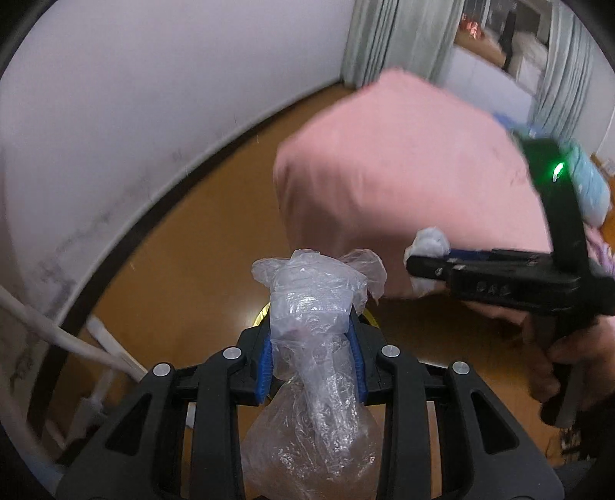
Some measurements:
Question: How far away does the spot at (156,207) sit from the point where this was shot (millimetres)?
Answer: Maybe 740 mm.

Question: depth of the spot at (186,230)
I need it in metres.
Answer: Depth: 0.789 m.

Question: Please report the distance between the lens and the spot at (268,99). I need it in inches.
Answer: 45.1 in or so.

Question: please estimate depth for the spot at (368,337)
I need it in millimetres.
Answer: It's roughly 90 mm from the lens.

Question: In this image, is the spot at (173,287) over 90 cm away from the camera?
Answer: No.

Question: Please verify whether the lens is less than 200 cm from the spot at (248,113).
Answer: Yes.

